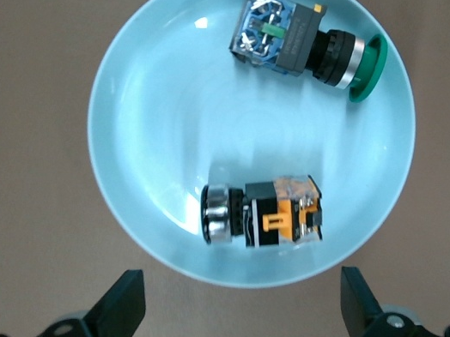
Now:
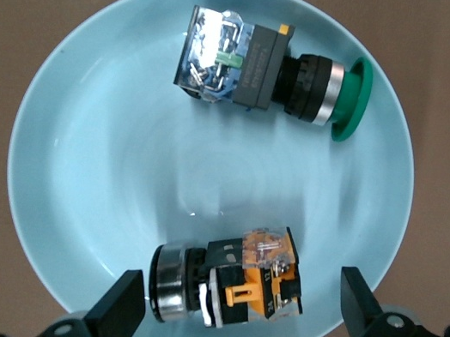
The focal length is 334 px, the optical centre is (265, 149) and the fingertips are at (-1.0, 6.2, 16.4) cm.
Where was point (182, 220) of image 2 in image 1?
[222, 166]
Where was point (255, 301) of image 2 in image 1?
[285, 228]
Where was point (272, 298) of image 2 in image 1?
[299, 226]
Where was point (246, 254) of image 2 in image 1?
[278, 191]
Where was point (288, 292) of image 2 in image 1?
[311, 222]
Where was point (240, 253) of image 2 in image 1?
[273, 190]
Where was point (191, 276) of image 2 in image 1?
[234, 207]
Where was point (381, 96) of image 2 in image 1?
[392, 67]
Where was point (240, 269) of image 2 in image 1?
[275, 201]
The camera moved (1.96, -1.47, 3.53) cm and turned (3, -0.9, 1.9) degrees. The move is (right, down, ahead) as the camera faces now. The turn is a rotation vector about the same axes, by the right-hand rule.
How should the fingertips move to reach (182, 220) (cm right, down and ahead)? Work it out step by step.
Match in image 1: (222, 166)
Lens distortion: small
With the camera's turn undone = (222, 166) rotated by (-3, 0.9, -1.9) degrees = (228, 185)
Disparity in x = 228 - 182 = 46 px
Pixels from centre = 228 - 265 = -37 px
Depth = (focal length * move right - pixels from centre * move ahead) / disparity = (334 * 1.96 - (-37) * 3.53) / 46 = (654.64 - (-130.61)) / 46 = 785.25 / 46 = 17.1 cm
Right of the camera = (x - centre x) * depth / focal length = (182 - 265) * 17.1 / 334 = -4.2 cm
Down from the camera = (y - centre y) * depth / focal length = (220 - 149) * 17.1 / 334 = 3.6 cm
Offset = (right, down, depth) - fingertips = (-4.2, 3.6, 17.1) - (-1.0, 6.2, 16.4) = (-3.2, -2.6, 0.7) cm
If I closed now, would that point be between the fingertips? no
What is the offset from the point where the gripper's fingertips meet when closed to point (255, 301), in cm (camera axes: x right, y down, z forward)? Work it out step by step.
Match in image 1: (285, 228)
Lens distortion: small
With the camera's turn undone = (285, 228) rotated by (-3, 0.9, -1.9) degrees = (294, 246)
Disparity in y = 246 - 301 = -55 px
Pixels from centre = 246 - 149 = 97 px
Depth = (focal length * move down - pixels from centre * move ahead) / disparity = (334 * (-1.47) - 97 * 3.53) / (-55) = (-490.98 - 342.41) / (-55) = -833.39 / (-55) = 15.2 cm
Right of the camera = (x - centre x) * depth / focal length = (255 - 265) * 15.2 / 334 = -0.5 cm
Down from the camera = (y - centre y) * depth / focal length = (301 - 149) * 15.2 / 334 = 6.9 cm
Offset = (right, down, depth) - fingertips = (-0.5, 6.9, 15.2) - (-1.0, 6.2, 16.4) = (0.5, 0.7, -1.2) cm
If I closed now, would that point be between the fingertips? yes
